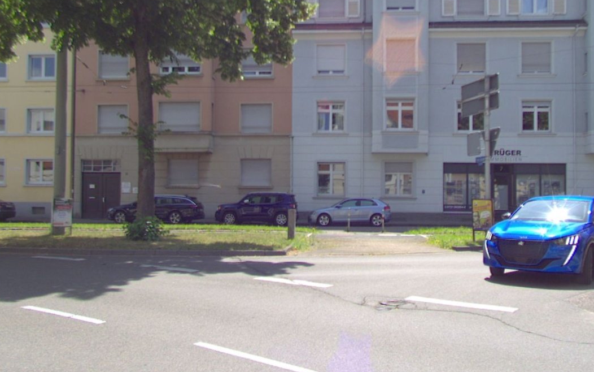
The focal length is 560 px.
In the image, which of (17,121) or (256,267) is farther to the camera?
(17,121)

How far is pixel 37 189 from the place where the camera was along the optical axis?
33408mm

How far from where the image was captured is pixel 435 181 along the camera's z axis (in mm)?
31202

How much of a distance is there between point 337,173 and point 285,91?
831cm

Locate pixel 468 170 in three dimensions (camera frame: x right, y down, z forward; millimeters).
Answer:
(9632, -835, 31373)

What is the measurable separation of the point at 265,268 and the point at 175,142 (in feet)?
73.5

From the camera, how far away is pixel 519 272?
981 centimetres

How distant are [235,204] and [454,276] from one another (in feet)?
63.2

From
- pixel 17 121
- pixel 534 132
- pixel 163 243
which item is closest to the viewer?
pixel 163 243

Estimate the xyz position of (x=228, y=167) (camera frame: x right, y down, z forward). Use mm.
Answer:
(-3913, -1010, 32367)

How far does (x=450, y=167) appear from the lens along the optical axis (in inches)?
1233

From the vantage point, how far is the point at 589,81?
2978 cm

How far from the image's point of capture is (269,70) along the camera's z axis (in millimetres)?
32346

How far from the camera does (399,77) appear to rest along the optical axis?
3069cm

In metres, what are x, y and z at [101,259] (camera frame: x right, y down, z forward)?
(-4.04, 1.47, 11.77)

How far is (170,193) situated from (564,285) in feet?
73.6

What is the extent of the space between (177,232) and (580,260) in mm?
12546

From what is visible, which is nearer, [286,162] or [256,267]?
[256,267]

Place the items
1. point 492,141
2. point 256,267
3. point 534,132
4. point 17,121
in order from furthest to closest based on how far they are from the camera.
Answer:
point 17,121
point 534,132
point 492,141
point 256,267

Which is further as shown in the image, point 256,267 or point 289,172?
point 289,172

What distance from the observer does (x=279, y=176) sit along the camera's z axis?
32056mm

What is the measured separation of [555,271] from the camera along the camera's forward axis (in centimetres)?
992

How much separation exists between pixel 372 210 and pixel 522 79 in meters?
11.7
